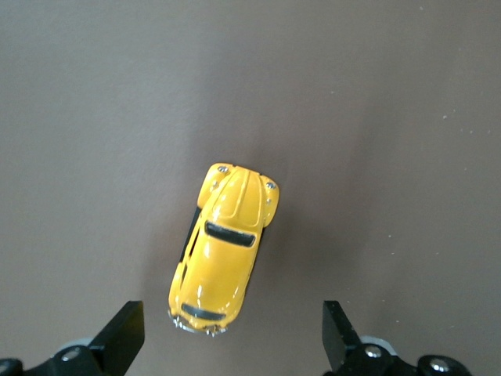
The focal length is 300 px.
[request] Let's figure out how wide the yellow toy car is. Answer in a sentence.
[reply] The yellow toy car measures 4.3 centimeters across.
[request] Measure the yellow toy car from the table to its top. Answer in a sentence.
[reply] In this pose, the height of the yellow toy car is 3.5 centimeters.
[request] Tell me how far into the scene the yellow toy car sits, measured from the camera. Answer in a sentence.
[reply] From the viewpoint of this photo, the yellow toy car is 17.5 centimeters away.
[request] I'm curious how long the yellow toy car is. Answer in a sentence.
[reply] The span of the yellow toy car along its longest direction is 10.7 centimeters.
